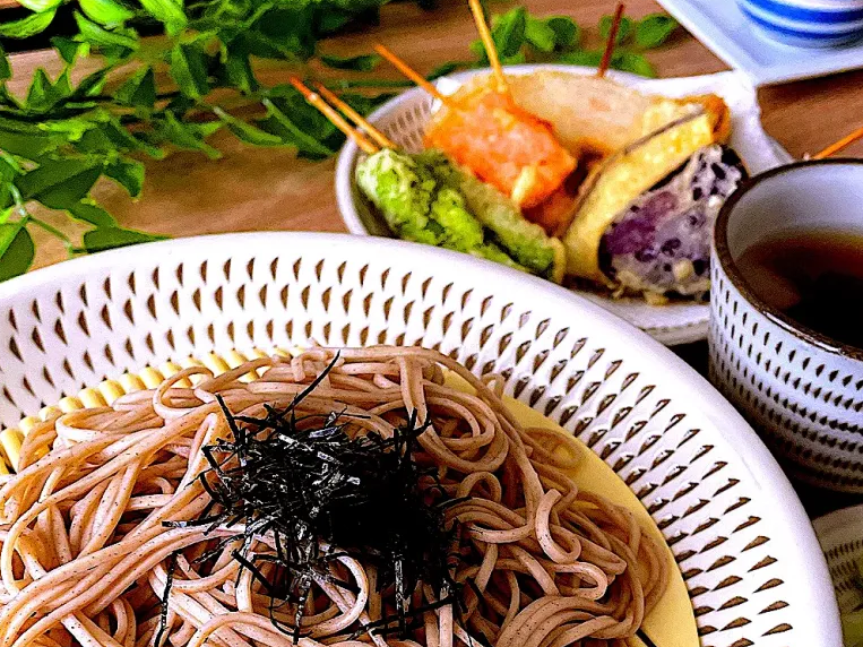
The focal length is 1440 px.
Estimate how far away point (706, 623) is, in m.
0.350
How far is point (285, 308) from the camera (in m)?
0.388
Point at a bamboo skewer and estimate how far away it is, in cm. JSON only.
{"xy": [856, 134], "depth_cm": 44.0}
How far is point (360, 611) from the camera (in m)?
0.327
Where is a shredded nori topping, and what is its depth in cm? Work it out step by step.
Pixel: (329, 508)
Opposite edges: (205, 451), (454, 562)
Span in pixels = √((454 − 205)² + (562 − 451)²) = 273 px
Actual span ≈ 6.2 cm
Depth = focal length × actual span ÷ span in pixels = 1440 × 6.2 ÷ 273 = 32.7 cm
